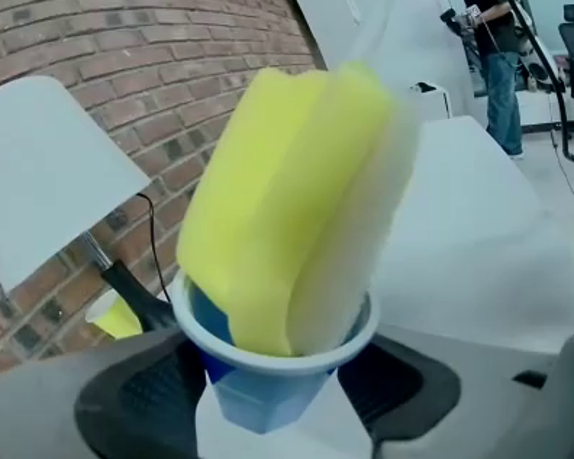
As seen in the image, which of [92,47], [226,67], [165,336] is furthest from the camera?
[226,67]

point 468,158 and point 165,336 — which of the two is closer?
point 165,336

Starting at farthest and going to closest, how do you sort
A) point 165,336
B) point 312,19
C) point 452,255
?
point 312,19 → point 452,255 → point 165,336

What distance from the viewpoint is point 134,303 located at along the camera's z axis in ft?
0.806

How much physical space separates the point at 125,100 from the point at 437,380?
1.820 feet

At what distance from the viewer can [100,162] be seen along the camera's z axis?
0.158 m

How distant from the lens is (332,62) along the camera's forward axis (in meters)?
1.058

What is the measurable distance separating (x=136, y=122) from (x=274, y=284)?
0.496m

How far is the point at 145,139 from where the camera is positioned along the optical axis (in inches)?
14.96

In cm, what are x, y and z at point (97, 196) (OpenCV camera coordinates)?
(-15.8, -2.6, 14.4)

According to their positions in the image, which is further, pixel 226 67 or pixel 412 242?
pixel 226 67

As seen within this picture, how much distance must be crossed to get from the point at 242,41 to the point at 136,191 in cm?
77.3

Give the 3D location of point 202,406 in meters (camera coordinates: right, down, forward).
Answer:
(-0.083, 0.186, 0.184)

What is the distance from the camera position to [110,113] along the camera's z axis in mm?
314

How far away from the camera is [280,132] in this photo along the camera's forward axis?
4.7 centimetres

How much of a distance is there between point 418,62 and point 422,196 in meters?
1.367

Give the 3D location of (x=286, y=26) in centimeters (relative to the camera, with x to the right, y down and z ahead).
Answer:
(1.8, -104.5, 87.2)

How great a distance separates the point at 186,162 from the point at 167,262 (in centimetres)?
23.3

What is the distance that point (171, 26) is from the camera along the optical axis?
0.395m

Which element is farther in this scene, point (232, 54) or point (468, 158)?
point (232, 54)

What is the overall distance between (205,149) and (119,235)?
292 mm

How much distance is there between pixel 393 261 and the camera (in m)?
0.258

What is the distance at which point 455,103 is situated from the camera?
1.122 m
